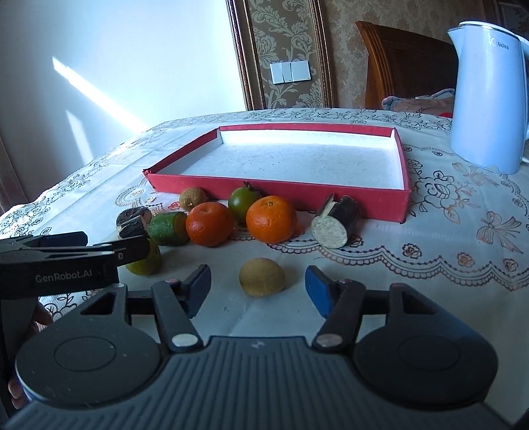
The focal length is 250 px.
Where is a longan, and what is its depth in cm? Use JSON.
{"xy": [261, 277], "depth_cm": 15.8}
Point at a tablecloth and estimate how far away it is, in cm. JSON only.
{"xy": [429, 258], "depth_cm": 16.0}
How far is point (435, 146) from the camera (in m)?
0.329
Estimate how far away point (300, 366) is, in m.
0.047
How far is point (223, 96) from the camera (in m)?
0.946
